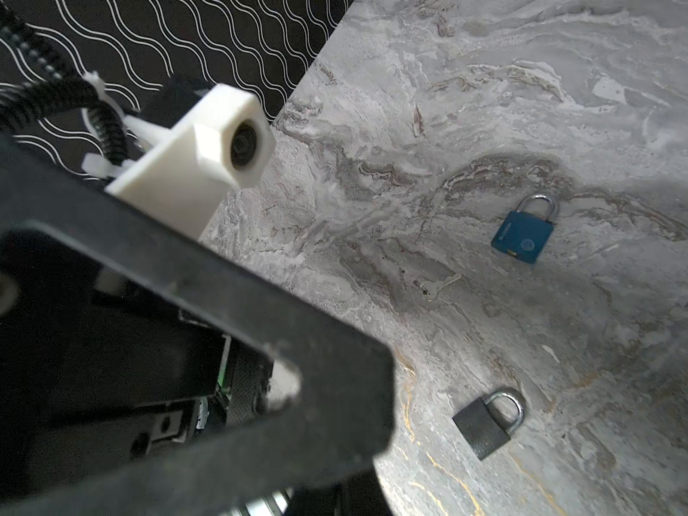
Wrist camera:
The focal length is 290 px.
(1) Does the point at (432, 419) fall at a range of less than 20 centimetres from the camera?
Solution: No
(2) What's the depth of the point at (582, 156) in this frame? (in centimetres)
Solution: Roughly 27.3 centimetres
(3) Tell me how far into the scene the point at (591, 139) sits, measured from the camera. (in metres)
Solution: Roughly 0.275 metres
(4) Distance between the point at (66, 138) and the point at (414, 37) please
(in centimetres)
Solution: Roughly 52.9 centimetres
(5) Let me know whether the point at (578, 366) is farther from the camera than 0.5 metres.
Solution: No
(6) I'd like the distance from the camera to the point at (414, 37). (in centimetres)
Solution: Roughly 43.9 centimetres
